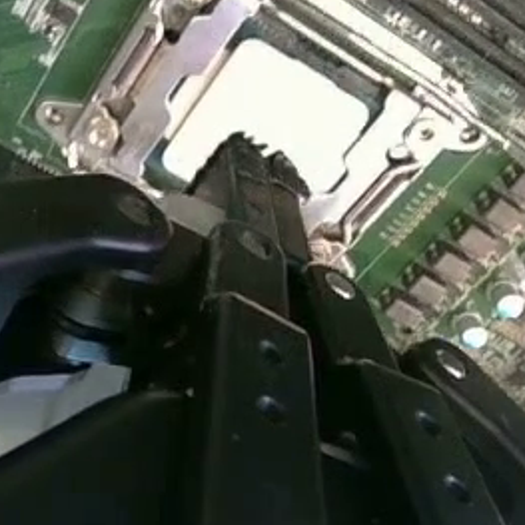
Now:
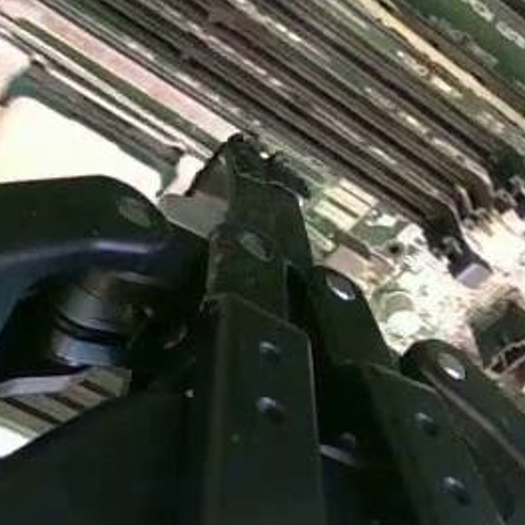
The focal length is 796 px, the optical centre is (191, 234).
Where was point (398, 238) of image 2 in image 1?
out of view
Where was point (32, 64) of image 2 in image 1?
[260, 8]
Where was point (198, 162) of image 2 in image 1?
[401, 97]
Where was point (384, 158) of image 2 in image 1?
out of view
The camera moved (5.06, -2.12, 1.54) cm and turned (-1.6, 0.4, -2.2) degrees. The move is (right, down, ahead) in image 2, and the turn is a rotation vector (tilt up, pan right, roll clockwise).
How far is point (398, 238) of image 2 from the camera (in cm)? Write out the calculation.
Match in image 1: out of view, so can't triangulate
Depth by eye ≈ 19.5 cm
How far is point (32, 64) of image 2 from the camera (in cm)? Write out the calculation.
Match in image 1: (260, 8)
Lens distortion: small
With the camera's turn undone = (260, 8) rotated by (1.6, -0.4, 2.2) degrees = (264, -13)
Shift in x = 264 - 32 = 232 px
Pixels from centre = 264 - 191 = 73 px
Depth = (focal length · move right - pixels from centre · move ahead) / shift = (796 · 5.06 - 73 · 1.54) / 232 = (4027.76 - 112.42) / 232 = 3915.34 / 232 = 16.9 cm
